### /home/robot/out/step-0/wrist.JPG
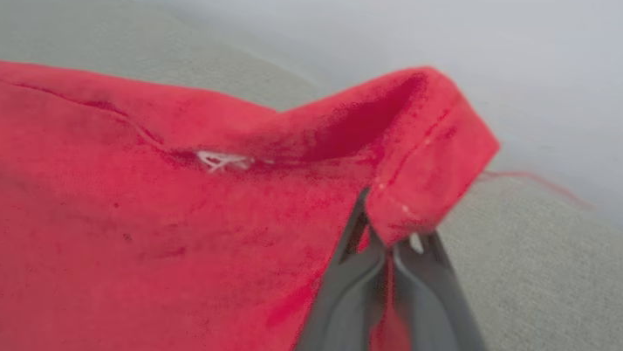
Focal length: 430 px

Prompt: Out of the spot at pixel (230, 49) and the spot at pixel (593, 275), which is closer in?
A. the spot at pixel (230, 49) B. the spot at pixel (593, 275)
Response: B. the spot at pixel (593, 275)

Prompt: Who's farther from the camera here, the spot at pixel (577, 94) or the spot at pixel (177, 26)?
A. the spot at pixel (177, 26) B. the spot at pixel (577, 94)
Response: A. the spot at pixel (177, 26)

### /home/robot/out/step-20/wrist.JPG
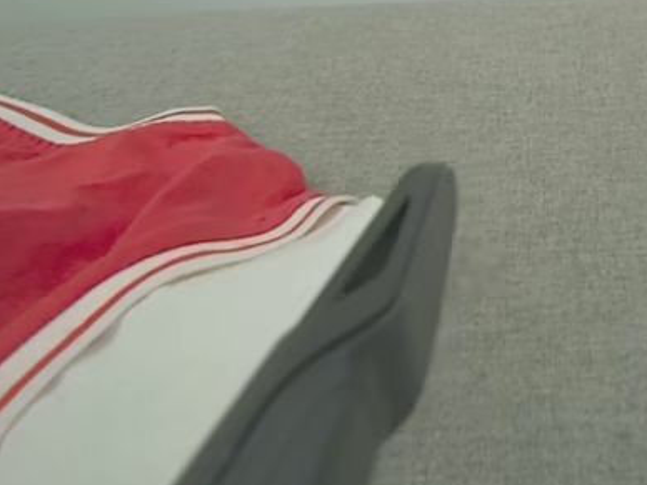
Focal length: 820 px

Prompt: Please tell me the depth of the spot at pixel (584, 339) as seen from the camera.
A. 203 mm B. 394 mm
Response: A. 203 mm

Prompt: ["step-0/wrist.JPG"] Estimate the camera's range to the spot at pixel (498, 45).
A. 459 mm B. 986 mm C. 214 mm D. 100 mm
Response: A. 459 mm

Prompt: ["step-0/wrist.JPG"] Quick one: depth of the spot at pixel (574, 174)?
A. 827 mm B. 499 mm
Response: B. 499 mm

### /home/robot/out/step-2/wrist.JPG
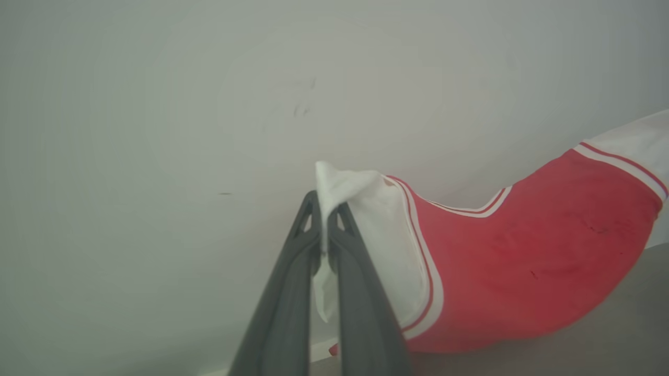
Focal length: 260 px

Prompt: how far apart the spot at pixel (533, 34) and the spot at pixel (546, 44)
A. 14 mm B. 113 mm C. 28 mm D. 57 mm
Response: C. 28 mm

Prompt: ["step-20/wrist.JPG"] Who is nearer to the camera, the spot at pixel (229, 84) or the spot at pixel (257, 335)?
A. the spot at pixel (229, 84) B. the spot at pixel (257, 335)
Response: B. the spot at pixel (257, 335)

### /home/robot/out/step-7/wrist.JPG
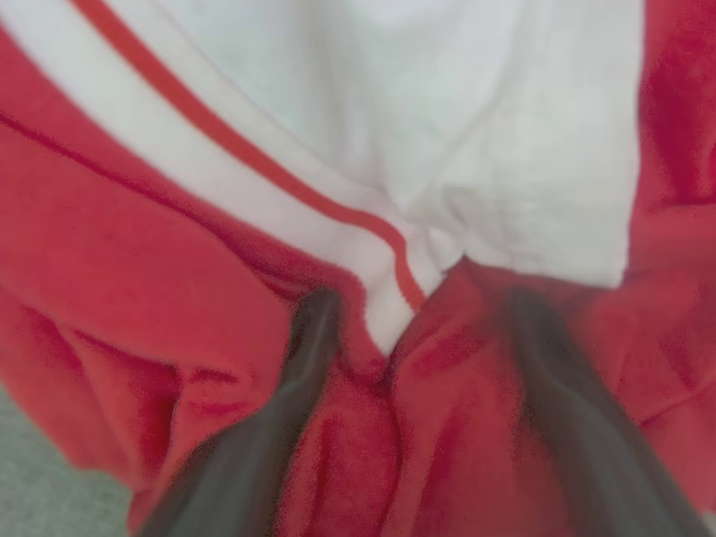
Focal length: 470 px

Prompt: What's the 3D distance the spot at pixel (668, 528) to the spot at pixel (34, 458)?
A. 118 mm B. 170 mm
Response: A. 118 mm

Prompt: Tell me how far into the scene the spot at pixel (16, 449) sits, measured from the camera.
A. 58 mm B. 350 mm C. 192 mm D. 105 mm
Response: D. 105 mm

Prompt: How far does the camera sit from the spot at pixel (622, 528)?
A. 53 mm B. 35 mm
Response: A. 53 mm

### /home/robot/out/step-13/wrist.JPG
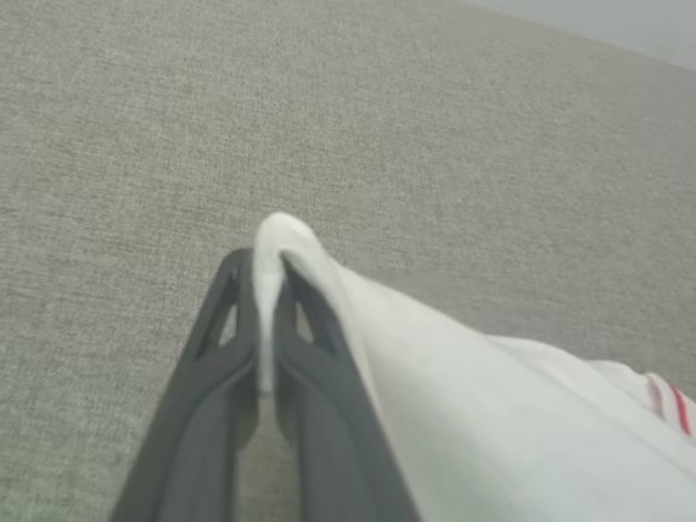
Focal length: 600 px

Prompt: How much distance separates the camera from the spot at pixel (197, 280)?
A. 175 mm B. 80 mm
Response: A. 175 mm

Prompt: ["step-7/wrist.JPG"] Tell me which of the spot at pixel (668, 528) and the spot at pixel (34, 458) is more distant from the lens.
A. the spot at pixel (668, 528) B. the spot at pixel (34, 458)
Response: B. the spot at pixel (34, 458)

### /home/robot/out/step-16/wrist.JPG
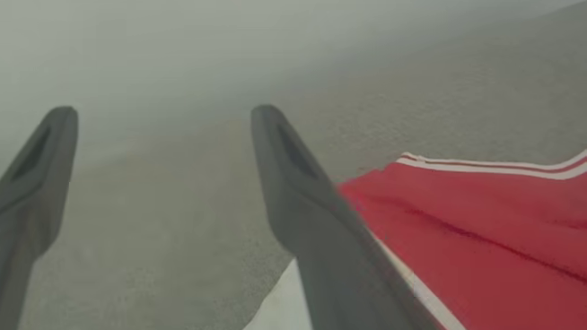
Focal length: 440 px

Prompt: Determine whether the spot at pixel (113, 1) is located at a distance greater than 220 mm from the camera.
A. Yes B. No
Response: A. Yes

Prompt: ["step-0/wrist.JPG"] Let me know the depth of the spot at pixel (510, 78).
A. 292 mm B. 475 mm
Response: B. 475 mm

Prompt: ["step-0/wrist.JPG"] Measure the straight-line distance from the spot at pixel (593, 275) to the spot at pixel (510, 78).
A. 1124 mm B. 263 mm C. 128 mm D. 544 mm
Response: B. 263 mm

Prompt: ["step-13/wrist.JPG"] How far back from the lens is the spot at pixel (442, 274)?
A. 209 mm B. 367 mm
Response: A. 209 mm

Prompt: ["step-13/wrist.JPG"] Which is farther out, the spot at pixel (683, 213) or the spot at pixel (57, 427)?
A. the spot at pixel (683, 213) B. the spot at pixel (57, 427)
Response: A. the spot at pixel (683, 213)

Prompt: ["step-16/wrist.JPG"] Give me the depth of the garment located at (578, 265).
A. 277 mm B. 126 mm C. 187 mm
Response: A. 277 mm

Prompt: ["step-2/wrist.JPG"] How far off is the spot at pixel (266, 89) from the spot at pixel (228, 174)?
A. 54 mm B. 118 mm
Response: B. 118 mm

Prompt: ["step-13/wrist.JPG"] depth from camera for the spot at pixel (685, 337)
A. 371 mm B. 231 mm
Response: B. 231 mm

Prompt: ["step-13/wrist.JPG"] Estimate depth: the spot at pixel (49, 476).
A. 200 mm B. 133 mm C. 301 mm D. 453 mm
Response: B. 133 mm

